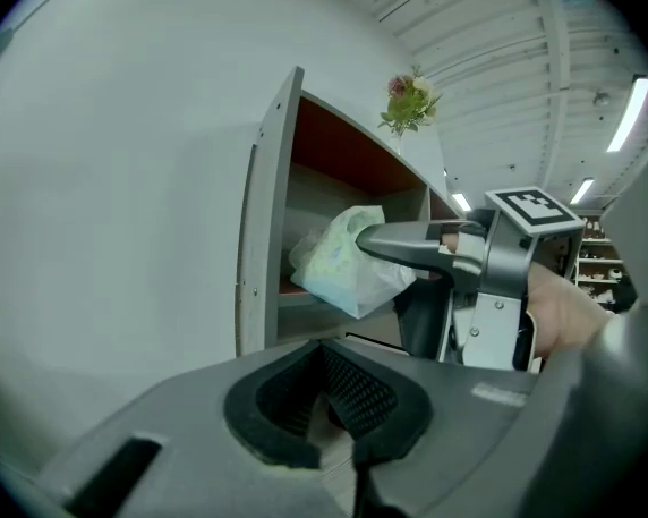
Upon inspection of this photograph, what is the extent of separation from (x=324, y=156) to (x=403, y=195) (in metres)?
0.208

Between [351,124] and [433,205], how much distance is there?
0.349 m

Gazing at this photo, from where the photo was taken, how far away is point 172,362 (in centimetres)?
17.6

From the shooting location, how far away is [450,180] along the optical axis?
3002mm

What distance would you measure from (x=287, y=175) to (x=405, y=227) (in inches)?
4.41

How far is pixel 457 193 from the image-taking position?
114.51 inches

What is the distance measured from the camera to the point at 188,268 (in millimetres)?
197

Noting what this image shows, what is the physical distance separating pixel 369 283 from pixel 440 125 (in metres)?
2.826

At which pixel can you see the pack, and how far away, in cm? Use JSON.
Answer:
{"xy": [344, 270], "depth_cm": 14.3}

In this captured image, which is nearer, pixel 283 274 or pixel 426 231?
pixel 426 231

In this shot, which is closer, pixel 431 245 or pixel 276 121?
pixel 431 245

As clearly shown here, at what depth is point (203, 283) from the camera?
0.209 m

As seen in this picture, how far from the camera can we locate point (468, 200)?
354.4cm

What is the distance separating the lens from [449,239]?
121mm

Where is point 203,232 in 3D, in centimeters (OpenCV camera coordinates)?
(-17.0, -3.7, 20.8)

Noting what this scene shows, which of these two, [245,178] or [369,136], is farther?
[245,178]

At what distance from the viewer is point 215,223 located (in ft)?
0.712

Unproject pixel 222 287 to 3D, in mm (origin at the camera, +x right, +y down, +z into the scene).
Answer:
(-148, 42, 225)
